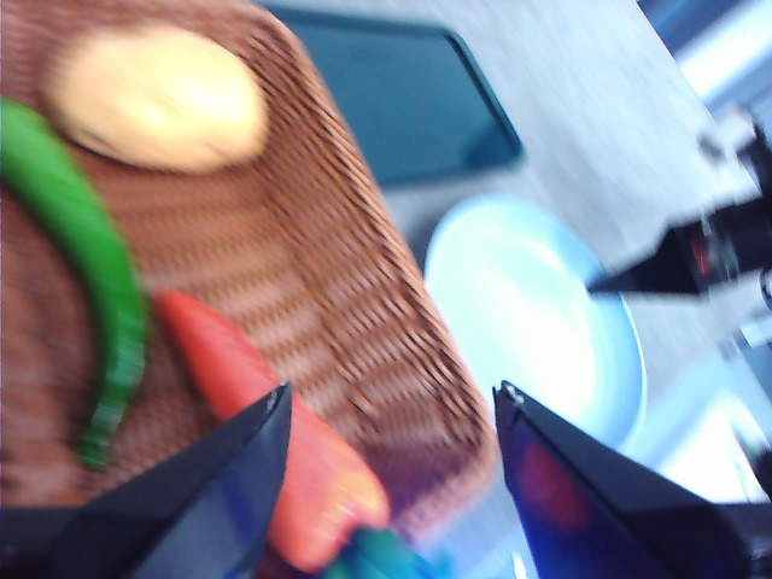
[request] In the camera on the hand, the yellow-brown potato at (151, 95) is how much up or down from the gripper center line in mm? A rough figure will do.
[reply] up by 67 mm
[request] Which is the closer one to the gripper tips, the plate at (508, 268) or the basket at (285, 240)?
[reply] the basket
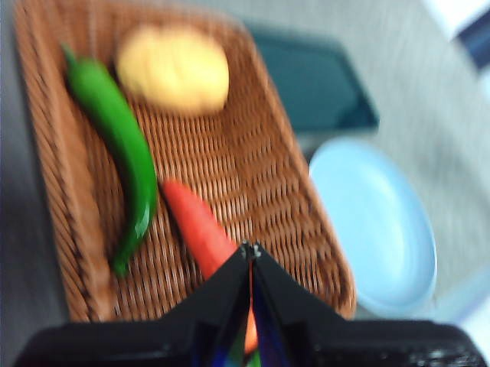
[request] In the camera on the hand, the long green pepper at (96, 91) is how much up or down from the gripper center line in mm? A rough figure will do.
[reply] up by 46 mm
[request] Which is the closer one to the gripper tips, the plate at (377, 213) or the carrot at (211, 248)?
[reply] the carrot
